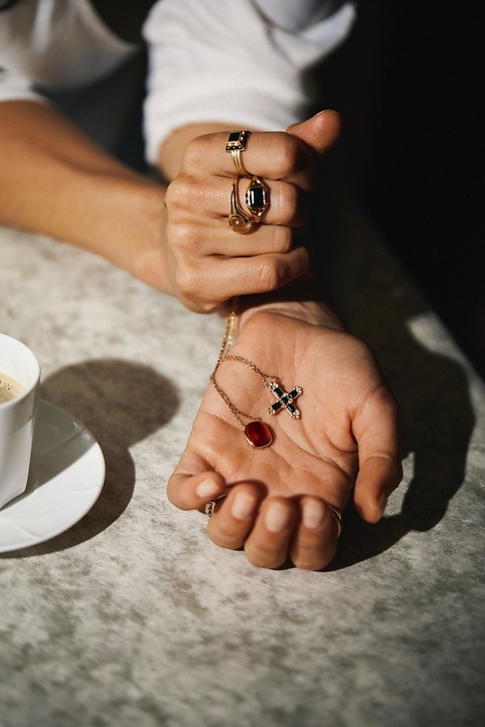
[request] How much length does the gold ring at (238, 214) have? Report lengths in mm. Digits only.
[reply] 25
